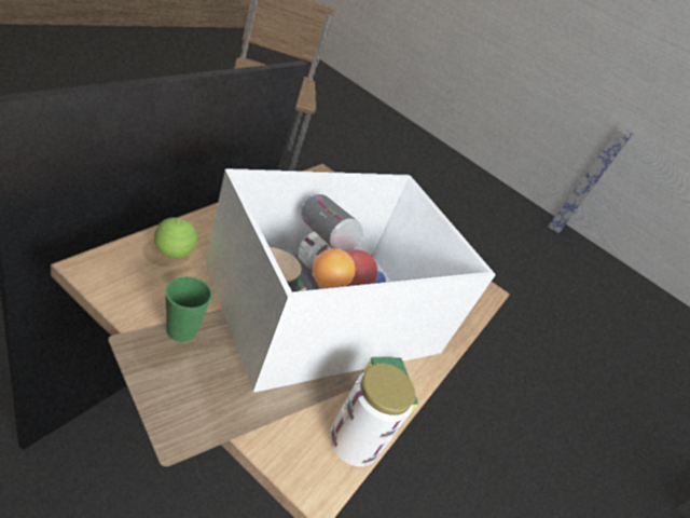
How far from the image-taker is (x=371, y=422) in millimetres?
707

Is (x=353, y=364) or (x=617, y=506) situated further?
(x=617, y=506)

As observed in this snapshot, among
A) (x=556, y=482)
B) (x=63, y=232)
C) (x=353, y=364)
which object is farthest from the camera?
(x=556, y=482)

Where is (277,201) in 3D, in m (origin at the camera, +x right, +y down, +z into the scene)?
(-0.126, -0.108, 0.958)

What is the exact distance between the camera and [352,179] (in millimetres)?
1003

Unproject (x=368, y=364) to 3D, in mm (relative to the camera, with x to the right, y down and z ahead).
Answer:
(41, 187, 910)

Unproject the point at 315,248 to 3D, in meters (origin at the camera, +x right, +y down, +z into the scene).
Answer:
(-0.058, -0.020, 0.996)

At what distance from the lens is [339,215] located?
0.882 meters

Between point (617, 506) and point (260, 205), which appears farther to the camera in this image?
point (617, 506)

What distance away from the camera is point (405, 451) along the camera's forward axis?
5.908 feet

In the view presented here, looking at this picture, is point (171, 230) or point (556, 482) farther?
point (556, 482)

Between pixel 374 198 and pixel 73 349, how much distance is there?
87.2cm

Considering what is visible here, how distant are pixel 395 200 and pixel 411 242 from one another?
0.100 meters

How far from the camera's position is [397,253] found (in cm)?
111.8

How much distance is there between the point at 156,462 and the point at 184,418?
0.887m

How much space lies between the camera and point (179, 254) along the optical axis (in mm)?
954

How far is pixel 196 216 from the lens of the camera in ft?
3.605

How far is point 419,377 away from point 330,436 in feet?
0.794

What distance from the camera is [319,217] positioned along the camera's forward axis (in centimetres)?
90.2

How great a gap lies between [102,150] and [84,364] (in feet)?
2.189

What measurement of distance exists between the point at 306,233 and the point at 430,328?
0.319 metres

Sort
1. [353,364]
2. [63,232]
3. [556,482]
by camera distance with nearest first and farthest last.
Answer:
[353,364] → [63,232] → [556,482]

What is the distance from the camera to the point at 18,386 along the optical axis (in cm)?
123.0
